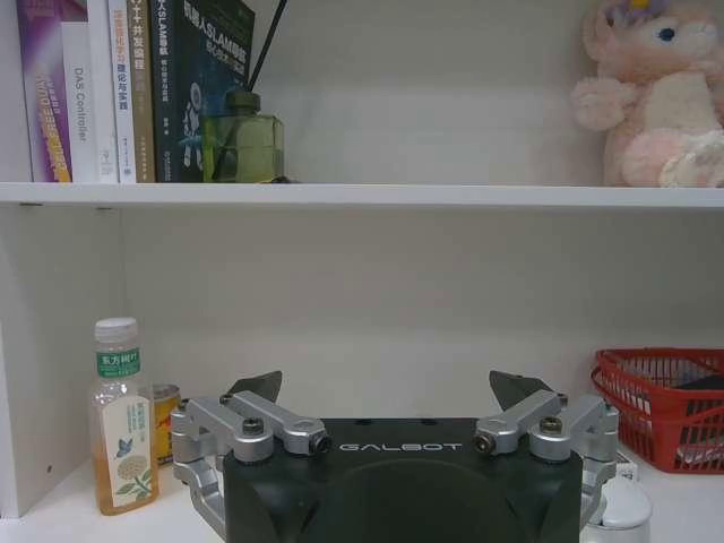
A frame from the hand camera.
The small green-capped bottle at pixel (243, 147) has a depth from the camera of 526 mm.
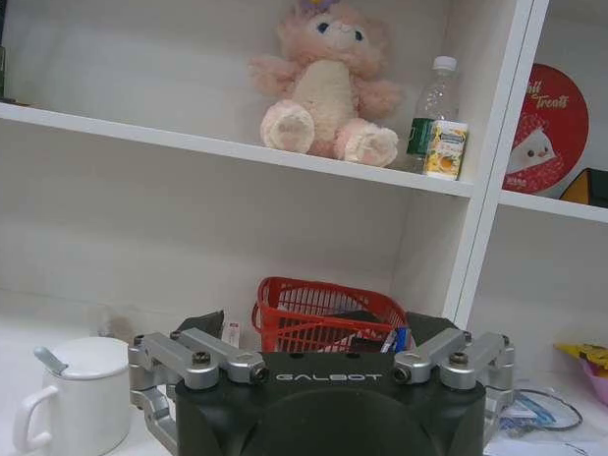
The spot at pixel (29, 53) has a depth from the camera of 668 mm.
